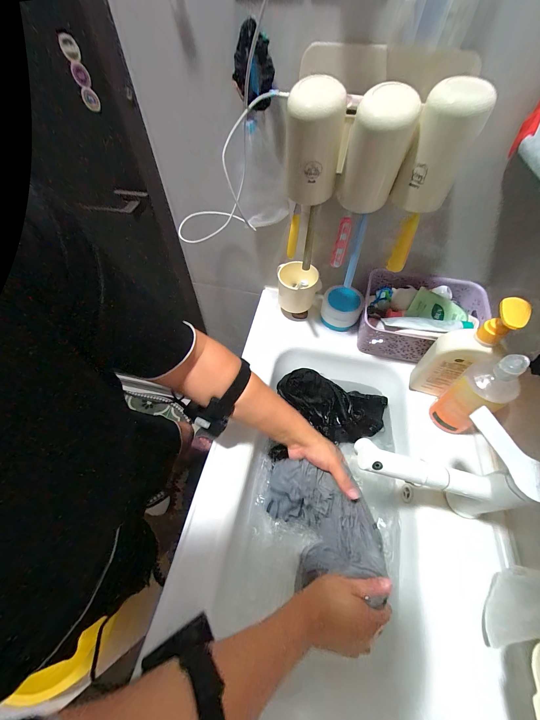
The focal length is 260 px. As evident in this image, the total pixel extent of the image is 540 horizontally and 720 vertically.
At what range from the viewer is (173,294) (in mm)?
704

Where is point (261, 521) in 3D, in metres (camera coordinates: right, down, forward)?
(-0.015, 0.287, 0.463)

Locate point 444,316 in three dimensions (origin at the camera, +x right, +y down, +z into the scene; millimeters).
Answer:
(352, -87, 527)

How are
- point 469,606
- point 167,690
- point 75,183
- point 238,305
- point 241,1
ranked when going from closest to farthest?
point 167,690 < point 241,1 < point 469,606 < point 75,183 < point 238,305

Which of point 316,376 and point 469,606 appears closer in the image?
point 469,606

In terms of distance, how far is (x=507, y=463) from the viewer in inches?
11.38

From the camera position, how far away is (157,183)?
52.3 cm

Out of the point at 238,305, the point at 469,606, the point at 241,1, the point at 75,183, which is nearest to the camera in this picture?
the point at 241,1

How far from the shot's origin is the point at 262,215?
18.79 inches

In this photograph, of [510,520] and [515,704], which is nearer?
[515,704]

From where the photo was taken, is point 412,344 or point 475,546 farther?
point 412,344

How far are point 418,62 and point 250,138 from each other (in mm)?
221

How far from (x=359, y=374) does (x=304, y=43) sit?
53.1 centimetres

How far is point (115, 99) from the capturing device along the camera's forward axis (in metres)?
0.430

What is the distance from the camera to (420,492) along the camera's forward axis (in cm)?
44.9

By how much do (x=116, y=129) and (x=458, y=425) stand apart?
2.620ft

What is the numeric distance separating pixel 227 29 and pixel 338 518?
674mm

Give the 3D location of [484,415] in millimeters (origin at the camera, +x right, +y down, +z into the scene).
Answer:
(248, 64, 302)

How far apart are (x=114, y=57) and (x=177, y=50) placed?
10.0 centimetres

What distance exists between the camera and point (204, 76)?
1.236ft

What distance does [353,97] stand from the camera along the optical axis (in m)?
0.298

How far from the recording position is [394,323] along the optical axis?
1.667 feet

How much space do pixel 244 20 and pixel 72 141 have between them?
399 mm
